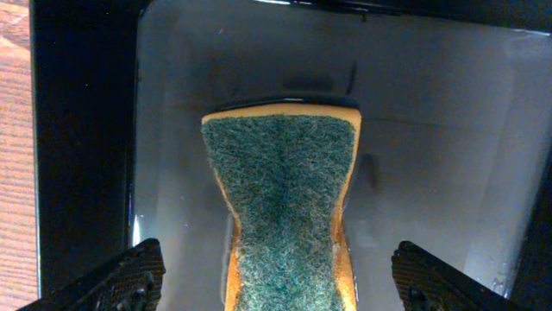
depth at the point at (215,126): 0.102 metres
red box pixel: no red box in view
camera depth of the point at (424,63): 0.111 metres
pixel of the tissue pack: not visible
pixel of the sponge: (280,173)
